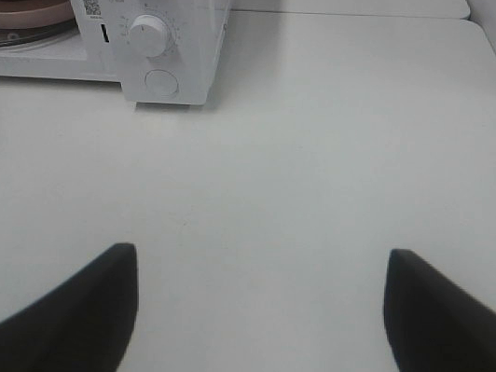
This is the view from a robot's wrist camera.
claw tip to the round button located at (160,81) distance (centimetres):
42
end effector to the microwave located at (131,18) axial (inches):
15
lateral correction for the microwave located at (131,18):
left
